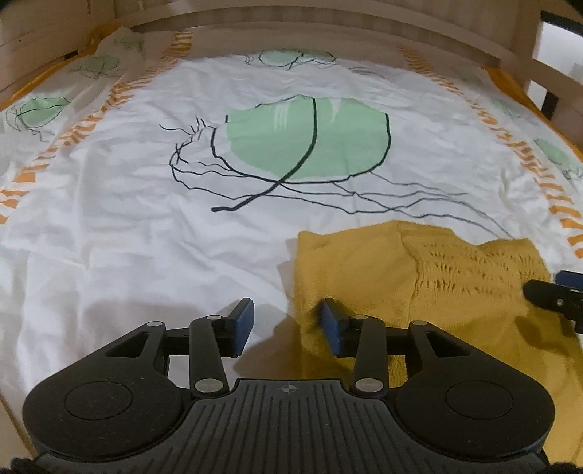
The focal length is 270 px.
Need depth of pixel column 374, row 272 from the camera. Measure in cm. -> 15.3
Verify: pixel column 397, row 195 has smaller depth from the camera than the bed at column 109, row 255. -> no
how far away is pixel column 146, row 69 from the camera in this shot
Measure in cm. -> 62.0
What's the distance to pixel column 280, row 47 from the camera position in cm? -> 74.3
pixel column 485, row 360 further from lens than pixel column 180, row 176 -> no
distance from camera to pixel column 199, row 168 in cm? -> 27.0
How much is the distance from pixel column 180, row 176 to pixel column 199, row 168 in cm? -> 2.3
